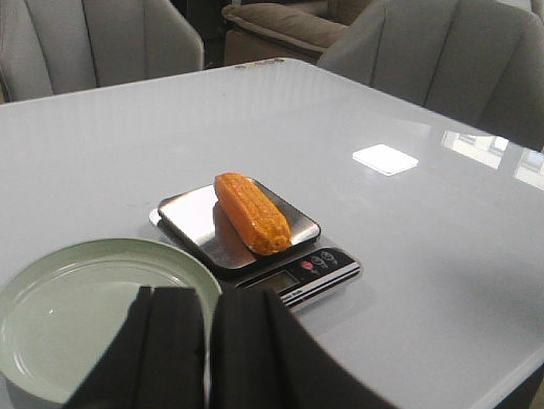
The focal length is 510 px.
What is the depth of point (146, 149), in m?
0.761
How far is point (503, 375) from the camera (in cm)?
43.9
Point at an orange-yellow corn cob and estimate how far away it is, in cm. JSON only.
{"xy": [259, 223], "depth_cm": 48.0}
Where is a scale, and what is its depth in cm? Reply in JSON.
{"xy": [312, 268], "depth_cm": 50.8}
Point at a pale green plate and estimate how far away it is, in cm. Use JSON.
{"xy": [57, 315], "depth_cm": 45.4}
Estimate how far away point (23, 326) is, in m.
0.436
